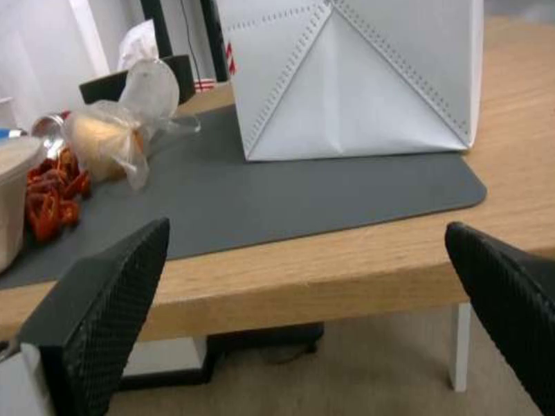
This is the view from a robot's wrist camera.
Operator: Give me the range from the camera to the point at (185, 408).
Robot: 108.5 cm
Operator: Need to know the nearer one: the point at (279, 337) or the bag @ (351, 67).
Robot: the bag @ (351, 67)
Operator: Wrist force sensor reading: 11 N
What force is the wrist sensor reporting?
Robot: 11 N
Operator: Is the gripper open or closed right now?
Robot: The gripper is open, with its two fingers far apart.
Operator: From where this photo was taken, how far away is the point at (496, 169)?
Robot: 19.6 cm
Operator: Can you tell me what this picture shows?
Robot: Two dark, textured gripper fingers are in front of a wooden table with a grey mat, on which there are a white bag-like object with stitched seams, a clear plastic bag holding something yellowish, some reddish-orange items and a pale container.
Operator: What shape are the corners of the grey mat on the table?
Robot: Rounded
